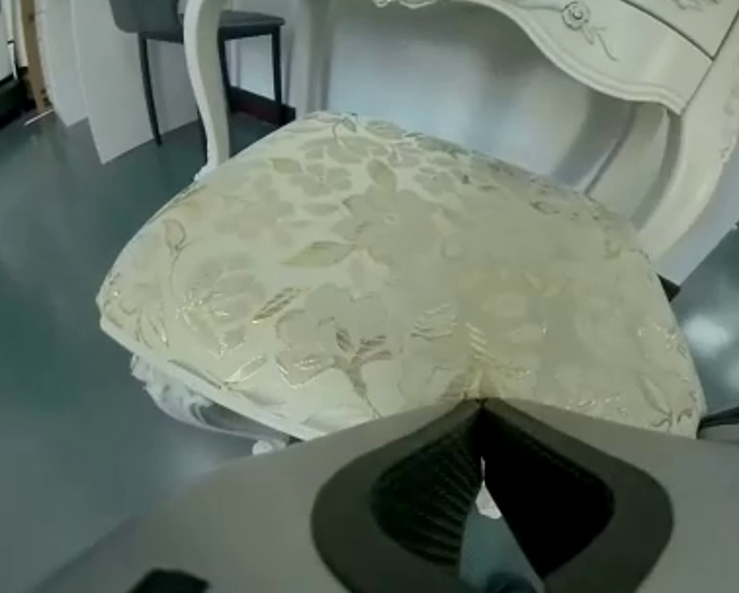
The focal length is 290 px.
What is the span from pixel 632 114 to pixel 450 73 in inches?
19.18

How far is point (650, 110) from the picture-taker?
1.111 ft

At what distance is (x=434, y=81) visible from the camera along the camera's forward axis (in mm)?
683

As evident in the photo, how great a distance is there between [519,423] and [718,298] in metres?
1.578

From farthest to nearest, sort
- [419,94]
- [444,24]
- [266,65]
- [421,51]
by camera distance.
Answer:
[266,65] → [419,94] → [421,51] → [444,24]

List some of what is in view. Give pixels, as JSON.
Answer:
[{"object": "cushion", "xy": [391, 274]}]

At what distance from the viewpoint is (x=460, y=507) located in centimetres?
9.0

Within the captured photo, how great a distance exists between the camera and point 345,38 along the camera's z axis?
733 millimetres

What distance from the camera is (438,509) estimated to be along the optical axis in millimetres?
81

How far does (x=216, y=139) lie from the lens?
27.34 inches

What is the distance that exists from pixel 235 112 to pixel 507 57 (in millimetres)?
1127

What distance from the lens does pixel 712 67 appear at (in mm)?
109

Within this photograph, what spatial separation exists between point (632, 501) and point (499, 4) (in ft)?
1.365

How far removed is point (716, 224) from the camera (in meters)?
0.429

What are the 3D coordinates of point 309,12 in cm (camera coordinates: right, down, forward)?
(-23.7, -78.0, 65.5)

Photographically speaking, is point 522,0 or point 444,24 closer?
point 522,0

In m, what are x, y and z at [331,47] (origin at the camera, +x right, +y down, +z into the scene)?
(-0.176, -0.763, 0.778)

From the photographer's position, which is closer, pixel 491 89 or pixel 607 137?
pixel 607 137
